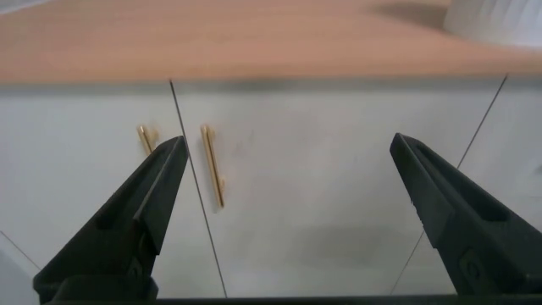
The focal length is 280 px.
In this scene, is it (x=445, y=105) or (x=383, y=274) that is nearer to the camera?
(x=445, y=105)

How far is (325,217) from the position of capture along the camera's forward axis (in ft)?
1.621

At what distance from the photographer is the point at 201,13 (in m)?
0.524

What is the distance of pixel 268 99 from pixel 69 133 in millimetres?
283

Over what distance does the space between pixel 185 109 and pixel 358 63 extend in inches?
8.41

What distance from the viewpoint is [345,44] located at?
0.341 metres

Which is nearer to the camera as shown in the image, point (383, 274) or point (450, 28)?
point (450, 28)

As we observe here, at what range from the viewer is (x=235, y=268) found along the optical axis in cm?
62.9

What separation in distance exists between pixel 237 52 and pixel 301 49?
0.076 meters

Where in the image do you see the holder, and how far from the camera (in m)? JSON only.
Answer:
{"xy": [500, 17], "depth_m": 0.317}

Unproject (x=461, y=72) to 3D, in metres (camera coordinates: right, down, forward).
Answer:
(0.215, -0.094, 0.305)

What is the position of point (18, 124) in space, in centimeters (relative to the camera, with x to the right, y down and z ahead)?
(-34.3, -4.4, 37.2)

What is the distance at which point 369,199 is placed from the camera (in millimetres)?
461

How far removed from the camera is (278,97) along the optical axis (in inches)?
13.27

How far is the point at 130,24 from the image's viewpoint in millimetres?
465

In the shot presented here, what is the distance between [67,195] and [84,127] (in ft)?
0.562

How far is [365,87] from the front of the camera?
1.070 feet

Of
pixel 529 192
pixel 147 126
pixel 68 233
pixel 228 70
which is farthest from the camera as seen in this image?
pixel 68 233
